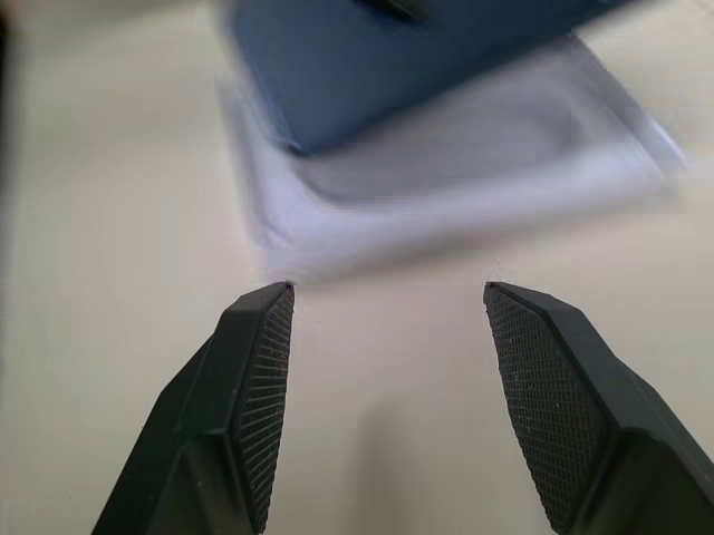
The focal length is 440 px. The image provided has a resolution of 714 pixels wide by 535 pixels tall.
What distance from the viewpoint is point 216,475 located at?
6.0 cm

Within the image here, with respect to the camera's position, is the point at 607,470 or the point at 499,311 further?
the point at 499,311

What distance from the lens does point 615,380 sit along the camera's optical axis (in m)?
0.062

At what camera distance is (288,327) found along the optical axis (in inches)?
3.67

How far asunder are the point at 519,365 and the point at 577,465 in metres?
0.023

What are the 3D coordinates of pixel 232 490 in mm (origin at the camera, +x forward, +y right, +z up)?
(62, -17, -32)

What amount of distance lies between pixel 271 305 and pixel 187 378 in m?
0.021

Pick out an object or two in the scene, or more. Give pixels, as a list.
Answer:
- box [480, 155]
- phone [414, 56]

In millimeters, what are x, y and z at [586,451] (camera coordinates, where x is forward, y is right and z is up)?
(61, 33, -26)

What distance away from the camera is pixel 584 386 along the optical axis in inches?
2.44

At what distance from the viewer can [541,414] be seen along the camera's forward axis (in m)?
0.074

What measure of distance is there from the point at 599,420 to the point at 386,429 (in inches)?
2.88

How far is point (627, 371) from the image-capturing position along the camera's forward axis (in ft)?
0.210

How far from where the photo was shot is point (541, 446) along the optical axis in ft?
0.243

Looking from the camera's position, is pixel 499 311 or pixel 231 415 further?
pixel 499 311

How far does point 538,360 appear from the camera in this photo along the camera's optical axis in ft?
0.247

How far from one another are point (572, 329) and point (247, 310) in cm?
5.4
